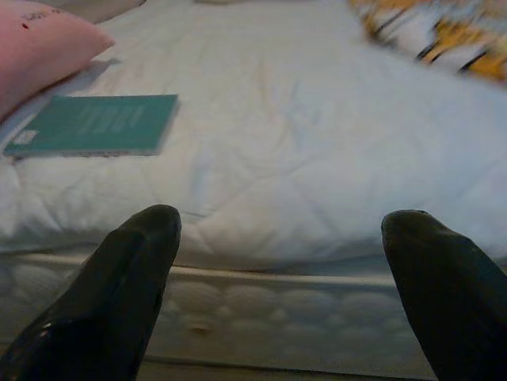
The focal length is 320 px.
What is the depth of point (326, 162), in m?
0.40
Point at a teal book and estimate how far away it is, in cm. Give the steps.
Location: (94, 125)
Opposite edges: (21, 128), (170, 123)
Apparent size = √((170 − 21)² + (128 − 123)²) = 149 px
True size ≈ 21.8 cm
Distance = focal length × true size / apparent size = 320 × 21.8 / 149 = 46.8 cm
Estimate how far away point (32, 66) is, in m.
0.48
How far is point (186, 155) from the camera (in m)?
0.42
